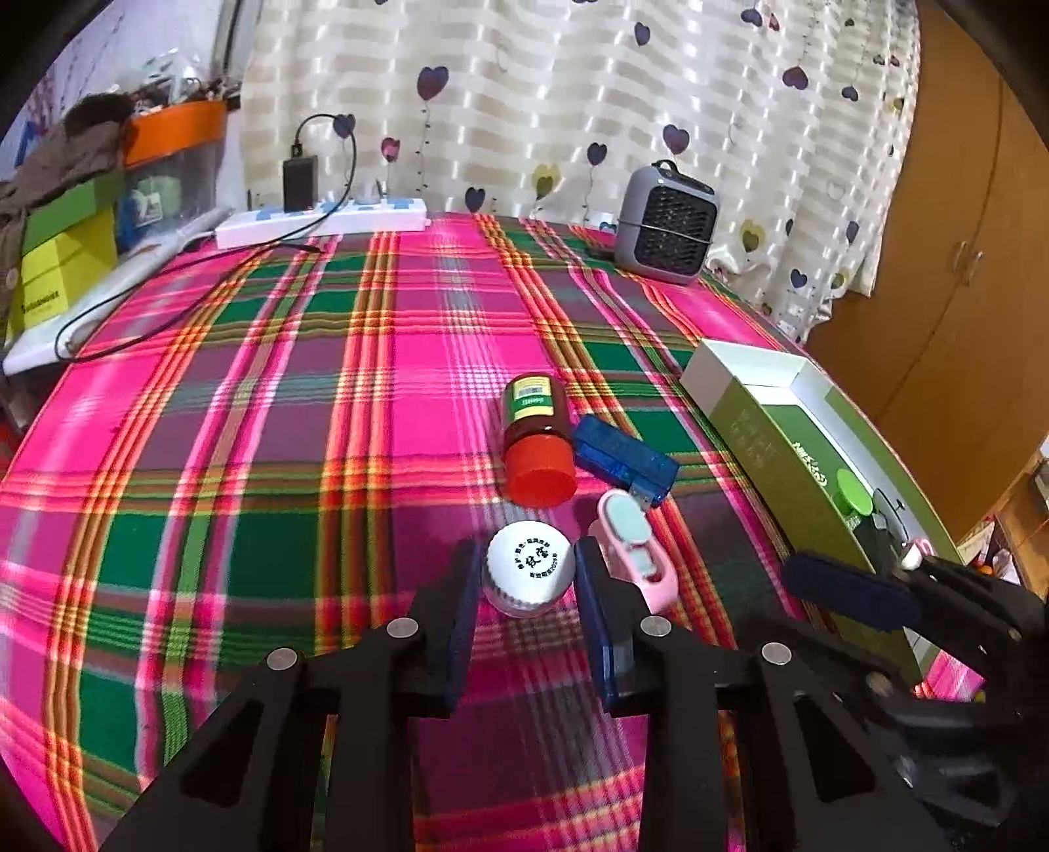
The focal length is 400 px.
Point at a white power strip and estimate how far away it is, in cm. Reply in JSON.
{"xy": [322, 219], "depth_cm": 34.9}
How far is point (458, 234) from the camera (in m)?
0.411
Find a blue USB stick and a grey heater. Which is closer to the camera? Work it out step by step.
Blue USB stick: at (623, 459), depth ≈ 17.9 cm
Grey heater: at (665, 226), depth ≈ 37.6 cm
Depths: 17.9 < 37.6
Closer to the camera: blue USB stick
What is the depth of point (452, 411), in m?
0.201
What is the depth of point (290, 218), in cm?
33.9
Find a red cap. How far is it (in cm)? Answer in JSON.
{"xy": [534, 438], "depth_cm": 15.7}
